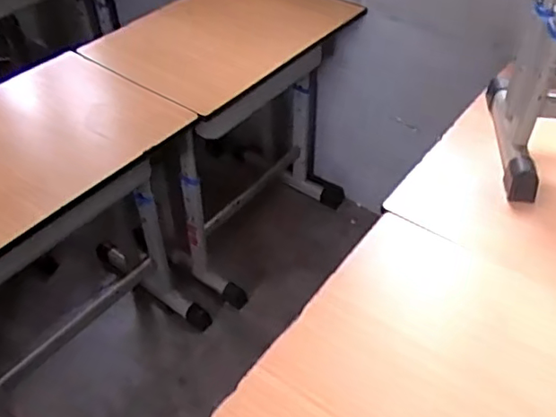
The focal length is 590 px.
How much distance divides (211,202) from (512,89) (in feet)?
3.671

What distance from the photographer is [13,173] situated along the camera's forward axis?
127.9 centimetres

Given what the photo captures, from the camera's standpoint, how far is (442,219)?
3.390 ft

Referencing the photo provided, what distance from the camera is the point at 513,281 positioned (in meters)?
0.942

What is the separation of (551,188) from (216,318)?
99.1cm

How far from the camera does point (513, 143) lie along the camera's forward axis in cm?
110.4

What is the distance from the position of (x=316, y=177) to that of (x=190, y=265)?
0.539 m

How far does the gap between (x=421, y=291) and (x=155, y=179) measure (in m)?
0.869

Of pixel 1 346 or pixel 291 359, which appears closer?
pixel 291 359

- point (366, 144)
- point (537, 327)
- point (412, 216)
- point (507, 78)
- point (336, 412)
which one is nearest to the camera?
point (336, 412)

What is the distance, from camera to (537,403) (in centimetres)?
80.0

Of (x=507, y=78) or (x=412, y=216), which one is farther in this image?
(x=507, y=78)

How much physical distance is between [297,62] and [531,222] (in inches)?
28.82

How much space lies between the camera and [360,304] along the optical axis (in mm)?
904

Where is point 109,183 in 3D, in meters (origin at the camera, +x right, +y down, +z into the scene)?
(-0.322, -0.048, 1.121)

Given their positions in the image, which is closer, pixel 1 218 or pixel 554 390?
pixel 554 390

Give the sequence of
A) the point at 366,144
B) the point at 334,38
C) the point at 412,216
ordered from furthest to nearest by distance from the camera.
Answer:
the point at 366,144
the point at 334,38
the point at 412,216

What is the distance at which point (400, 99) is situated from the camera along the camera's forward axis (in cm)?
166.0

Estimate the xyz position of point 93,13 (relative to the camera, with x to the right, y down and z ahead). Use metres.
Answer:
(-0.689, -0.729, 2.168)

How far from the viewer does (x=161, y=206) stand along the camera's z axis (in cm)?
161.2

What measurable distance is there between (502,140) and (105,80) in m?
0.884

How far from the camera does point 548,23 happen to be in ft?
3.170

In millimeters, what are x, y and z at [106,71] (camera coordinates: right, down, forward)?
(-401, -320, 1357)
